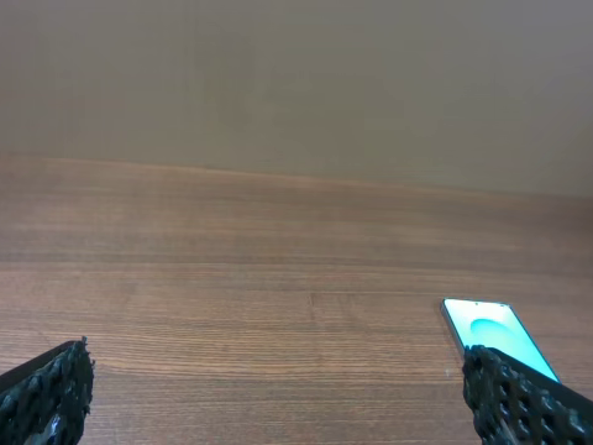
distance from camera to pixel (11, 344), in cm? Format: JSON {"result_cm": 29.4}
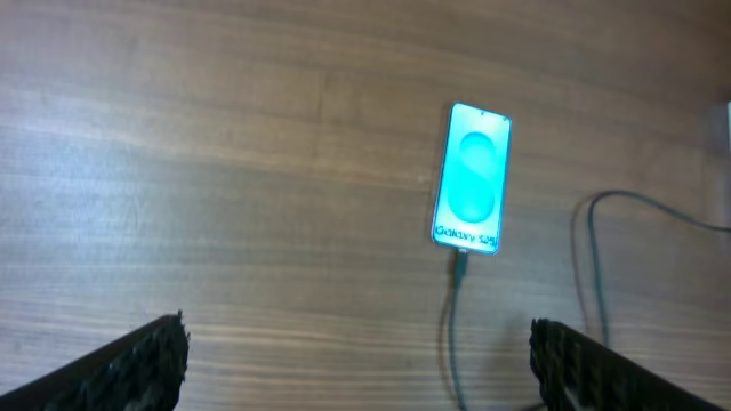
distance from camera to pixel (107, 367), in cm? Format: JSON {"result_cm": 6.8}
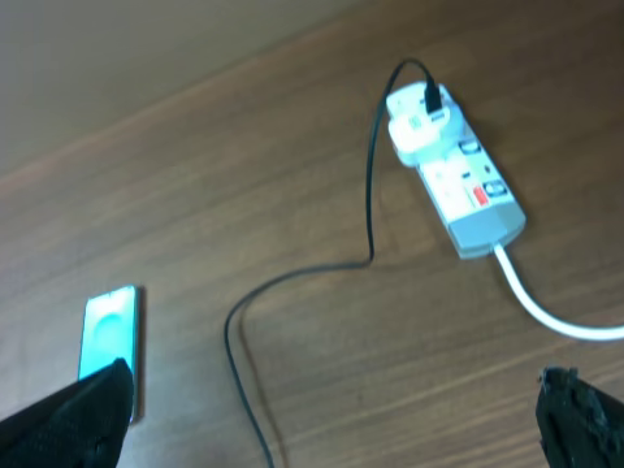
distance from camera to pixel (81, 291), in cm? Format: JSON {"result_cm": 51.4}
